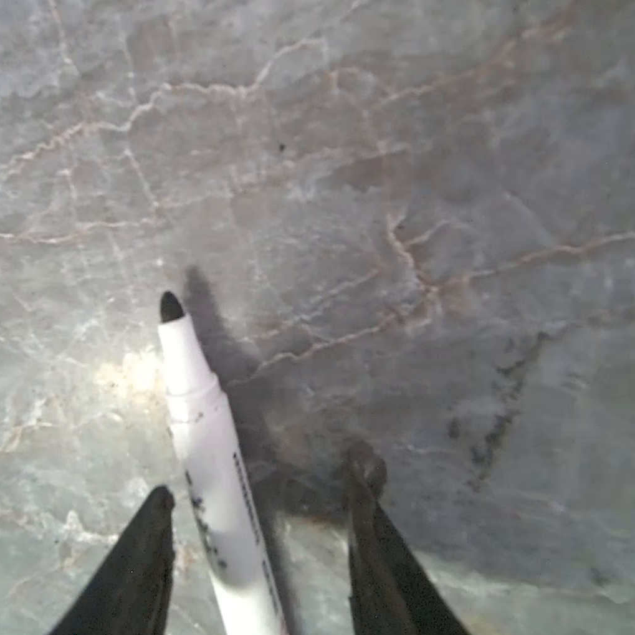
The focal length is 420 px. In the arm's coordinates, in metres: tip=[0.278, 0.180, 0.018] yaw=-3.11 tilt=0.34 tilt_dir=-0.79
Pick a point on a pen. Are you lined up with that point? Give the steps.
Pen: at (199, 410)
Going straight down, the gripper lands at: (254, 510)
Offset right in the image ≈ -0.010 m
Offset up in the image ≈ 0.025 m
Image right, in the arm's axes = (cos(yaw), sin(yaw)) = (cos(-3.11), sin(-3.11)) = (-1.000, -0.032)
Image up, in the arm's axes = (-sin(yaw), cos(yaw)) = (0.032, -1.000)
Move = offset right × image right + offset up × image up = -0.010 × (-1.000, -0.032) + 0.025 × (0.032, -1.000) = (0.011, -0.025) m
New position = tip + move = (0.278, 0.180) + (0.011, -0.025) = (0.289, 0.155) m
Length of the move = √(0.011² + (-0.025)²) = 0.027 m
Lined up (within 0.02 m)? 0.027 ≥ 0.02, so no
